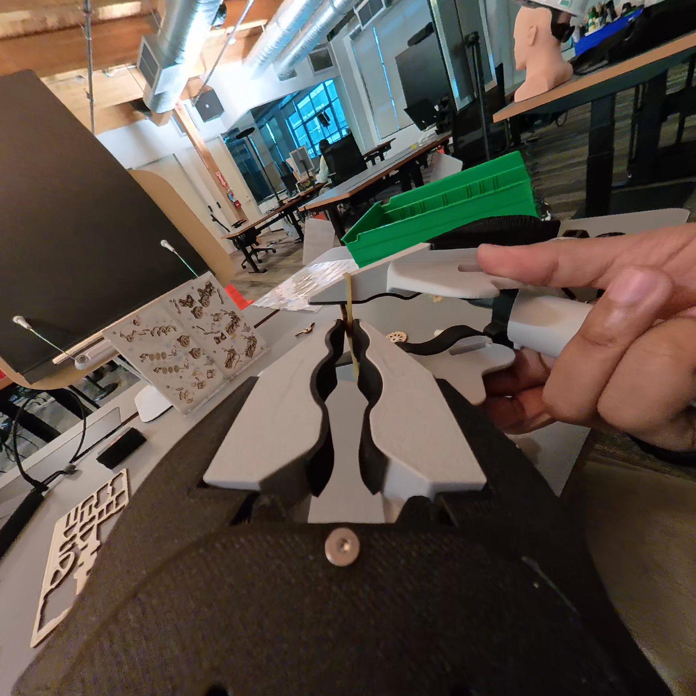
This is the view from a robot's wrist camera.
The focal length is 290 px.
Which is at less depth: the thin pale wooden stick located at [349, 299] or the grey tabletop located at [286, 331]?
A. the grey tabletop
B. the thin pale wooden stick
B
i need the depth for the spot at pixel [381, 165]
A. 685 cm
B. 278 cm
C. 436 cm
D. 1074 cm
B
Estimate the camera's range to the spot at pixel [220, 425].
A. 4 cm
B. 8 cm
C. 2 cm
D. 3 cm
B
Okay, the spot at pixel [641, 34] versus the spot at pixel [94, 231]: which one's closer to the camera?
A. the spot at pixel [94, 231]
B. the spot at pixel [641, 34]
A
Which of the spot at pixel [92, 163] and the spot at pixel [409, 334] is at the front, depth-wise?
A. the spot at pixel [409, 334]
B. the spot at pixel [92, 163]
A
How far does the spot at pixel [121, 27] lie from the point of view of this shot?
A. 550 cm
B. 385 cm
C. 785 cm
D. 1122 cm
B
